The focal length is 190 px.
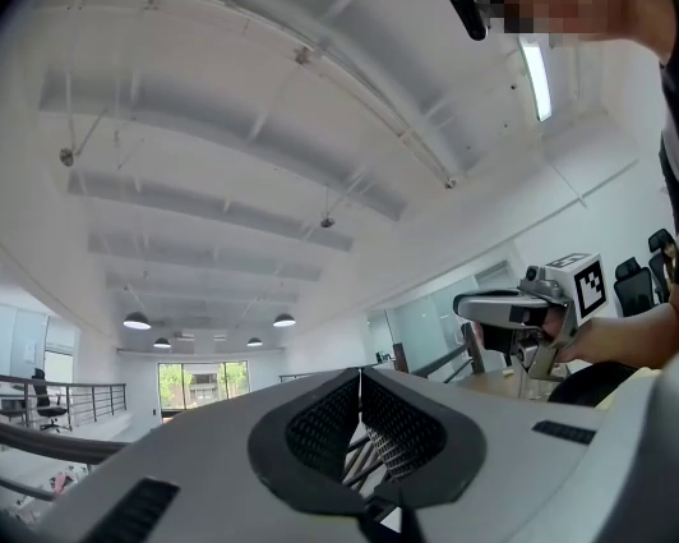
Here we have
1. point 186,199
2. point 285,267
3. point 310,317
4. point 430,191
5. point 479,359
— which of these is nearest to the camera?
point 479,359

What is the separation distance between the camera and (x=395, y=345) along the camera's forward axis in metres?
3.694

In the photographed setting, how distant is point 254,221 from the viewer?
11.362 ft

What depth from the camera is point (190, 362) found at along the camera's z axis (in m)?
5.611

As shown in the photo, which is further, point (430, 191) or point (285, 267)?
point (285, 267)

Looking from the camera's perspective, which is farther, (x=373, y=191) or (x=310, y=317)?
(x=310, y=317)

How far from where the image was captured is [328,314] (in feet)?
17.721

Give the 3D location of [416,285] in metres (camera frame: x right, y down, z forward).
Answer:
(1.458, 0.268, 3.461)

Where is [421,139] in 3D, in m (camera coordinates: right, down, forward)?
(1.020, -1.693, 2.047)

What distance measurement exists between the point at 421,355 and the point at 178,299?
24.314ft

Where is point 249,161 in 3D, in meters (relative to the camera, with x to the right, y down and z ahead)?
(-1.223, -1.463, 2.289)

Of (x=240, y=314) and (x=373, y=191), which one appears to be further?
(x=240, y=314)

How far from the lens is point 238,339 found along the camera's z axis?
670.9 cm

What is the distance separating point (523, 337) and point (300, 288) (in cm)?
627.3

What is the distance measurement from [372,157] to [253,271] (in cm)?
376.6

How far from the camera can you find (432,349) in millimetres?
4922

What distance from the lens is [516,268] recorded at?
3264 mm

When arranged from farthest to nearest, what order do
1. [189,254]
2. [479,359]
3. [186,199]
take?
[189,254] → [186,199] → [479,359]

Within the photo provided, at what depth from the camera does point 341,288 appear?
199.08 inches

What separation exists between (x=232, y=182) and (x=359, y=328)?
413.1 centimetres

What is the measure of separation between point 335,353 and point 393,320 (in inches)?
83.40

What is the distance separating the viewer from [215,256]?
160.60 inches

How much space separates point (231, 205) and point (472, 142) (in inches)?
158.34
